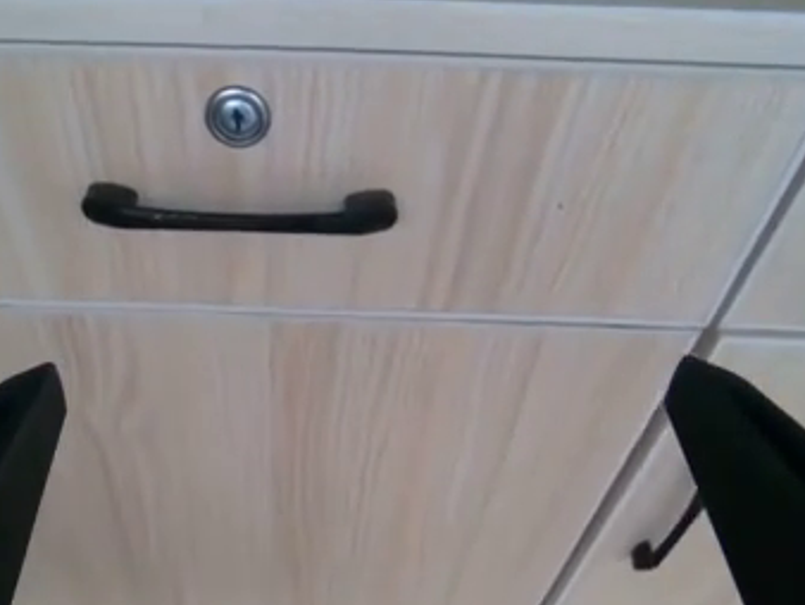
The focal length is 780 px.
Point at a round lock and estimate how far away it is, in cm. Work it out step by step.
Pixel: (239, 115)
Opposite edges: (206, 116), (267, 116)
Size in pixels = 267 - 206 = 61 px
Real size ≈ 2.0 cm
Distance = focal length × real size / size in pixels = 780 × 2.0 / 61 = 25.6 cm
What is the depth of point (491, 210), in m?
0.286
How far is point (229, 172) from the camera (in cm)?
26.8
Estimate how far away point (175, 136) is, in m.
0.255
